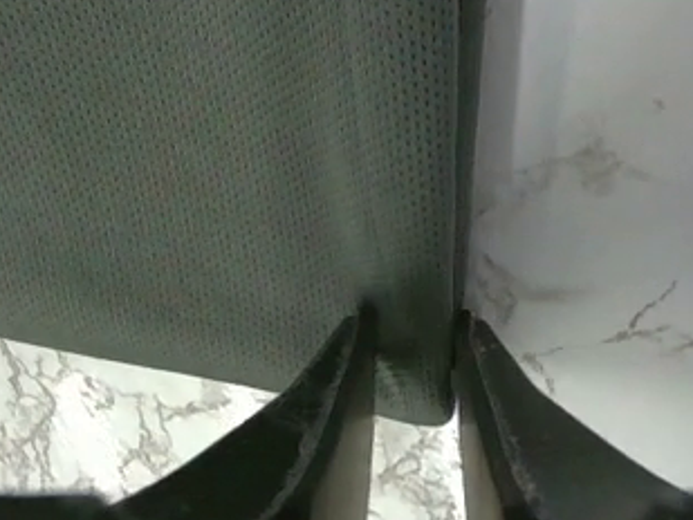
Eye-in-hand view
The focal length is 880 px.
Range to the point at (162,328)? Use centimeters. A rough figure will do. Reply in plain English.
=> Approximately 17 cm.
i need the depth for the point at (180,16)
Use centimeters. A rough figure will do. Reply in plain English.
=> Roughly 13 cm from the viewpoint.
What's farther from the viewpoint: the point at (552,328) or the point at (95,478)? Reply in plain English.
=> The point at (95,478).
